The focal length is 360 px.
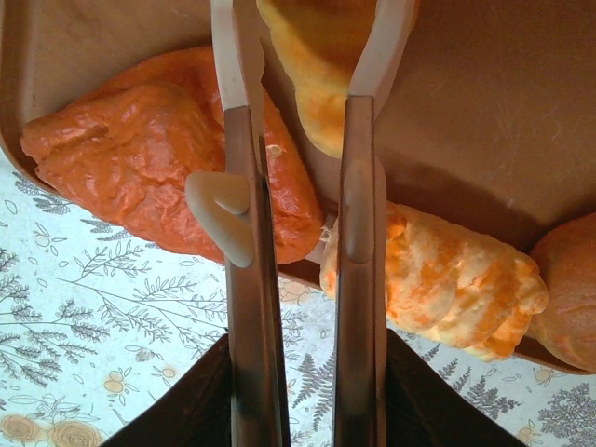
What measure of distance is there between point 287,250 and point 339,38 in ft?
0.314

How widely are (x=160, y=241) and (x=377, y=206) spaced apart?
11.7 cm

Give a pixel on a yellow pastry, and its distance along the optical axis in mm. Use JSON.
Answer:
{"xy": [317, 93], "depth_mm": 135}

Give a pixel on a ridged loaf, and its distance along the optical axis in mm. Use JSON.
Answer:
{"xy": [447, 275], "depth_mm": 162}

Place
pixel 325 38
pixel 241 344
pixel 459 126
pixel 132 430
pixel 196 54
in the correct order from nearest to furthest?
pixel 132 430 < pixel 241 344 < pixel 325 38 < pixel 196 54 < pixel 459 126

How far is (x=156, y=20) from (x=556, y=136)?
0.659ft

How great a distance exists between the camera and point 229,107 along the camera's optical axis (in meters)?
0.088

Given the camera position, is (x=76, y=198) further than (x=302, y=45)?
Yes

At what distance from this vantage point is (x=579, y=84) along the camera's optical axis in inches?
6.74

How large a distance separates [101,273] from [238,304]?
177 mm

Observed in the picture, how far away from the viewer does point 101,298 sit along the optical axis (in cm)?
22.4

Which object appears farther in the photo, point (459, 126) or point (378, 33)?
point (459, 126)

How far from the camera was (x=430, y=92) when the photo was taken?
174 millimetres

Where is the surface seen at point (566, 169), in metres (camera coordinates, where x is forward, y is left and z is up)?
(0.186, -0.138, 0.030)

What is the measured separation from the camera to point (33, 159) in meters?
0.183

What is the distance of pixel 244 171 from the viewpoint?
8.3cm

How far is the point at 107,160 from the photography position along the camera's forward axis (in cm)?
14.7

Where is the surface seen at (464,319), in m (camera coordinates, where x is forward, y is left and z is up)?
(0.167, -0.076, -0.043)

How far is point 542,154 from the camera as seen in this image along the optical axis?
0.602 feet
